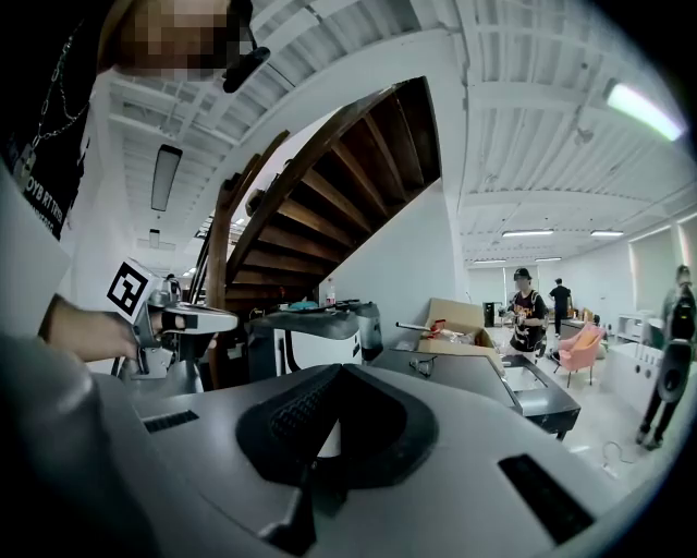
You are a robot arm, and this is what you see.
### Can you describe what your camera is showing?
A fisheye view of a bright white workshop or office with a dark wooden staircase, a cluttered work surface, an open cardboard box and several people, with part of a gripper in the foreground.

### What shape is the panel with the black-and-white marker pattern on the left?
Roughly square

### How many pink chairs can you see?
One

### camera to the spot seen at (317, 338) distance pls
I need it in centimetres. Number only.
78

